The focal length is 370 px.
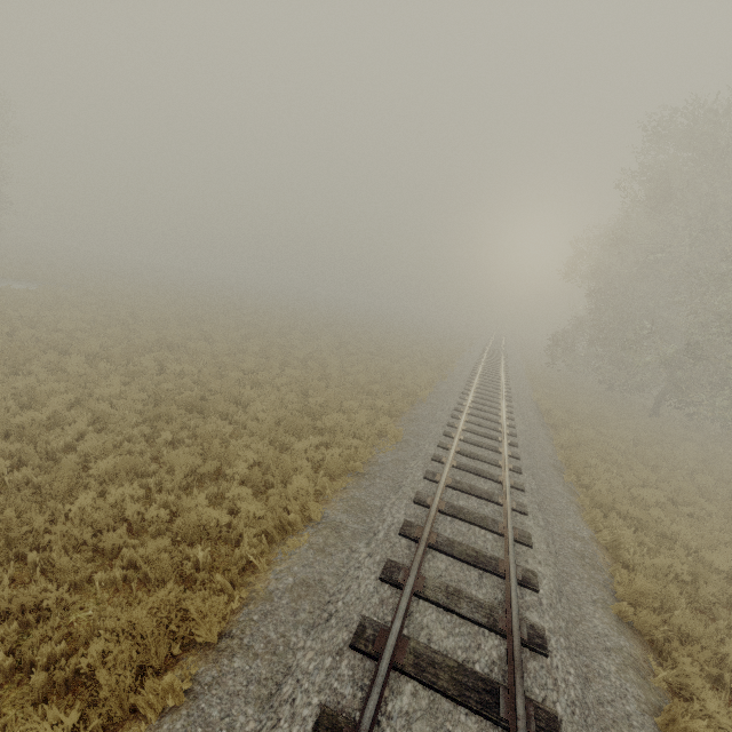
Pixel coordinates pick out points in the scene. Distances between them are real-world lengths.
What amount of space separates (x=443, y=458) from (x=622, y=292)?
882 inches

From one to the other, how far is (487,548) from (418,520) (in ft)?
4.56

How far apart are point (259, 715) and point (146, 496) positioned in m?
4.99

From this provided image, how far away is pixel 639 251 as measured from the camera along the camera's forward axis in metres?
23.8

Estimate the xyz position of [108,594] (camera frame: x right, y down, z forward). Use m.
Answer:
(-3.78, 3.35, 5.37)

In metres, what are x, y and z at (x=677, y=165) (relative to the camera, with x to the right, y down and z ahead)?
(15.34, -9.88, 18.02)

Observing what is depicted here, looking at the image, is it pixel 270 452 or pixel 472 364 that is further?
pixel 472 364

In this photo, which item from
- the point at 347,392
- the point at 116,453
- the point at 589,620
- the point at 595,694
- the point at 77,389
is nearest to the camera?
the point at 595,694

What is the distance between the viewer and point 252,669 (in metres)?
4.27

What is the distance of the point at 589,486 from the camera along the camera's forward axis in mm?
11648

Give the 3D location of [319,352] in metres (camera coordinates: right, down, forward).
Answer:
(-2.82, -0.80, 22.25)

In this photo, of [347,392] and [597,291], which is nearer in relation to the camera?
[347,392]

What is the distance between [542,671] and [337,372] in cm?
1464

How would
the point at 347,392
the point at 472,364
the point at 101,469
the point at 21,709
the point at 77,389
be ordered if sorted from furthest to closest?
the point at 472,364 > the point at 347,392 > the point at 77,389 > the point at 101,469 > the point at 21,709

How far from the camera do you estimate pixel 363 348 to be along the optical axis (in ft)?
82.5

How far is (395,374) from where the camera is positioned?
2059 centimetres

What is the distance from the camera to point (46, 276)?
29047 millimetres

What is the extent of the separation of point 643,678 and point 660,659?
1.34 meters

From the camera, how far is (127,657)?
4.08 metres

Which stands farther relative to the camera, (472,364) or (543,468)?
(472,364)

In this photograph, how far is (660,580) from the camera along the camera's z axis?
26.1ft

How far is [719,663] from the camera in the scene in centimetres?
639
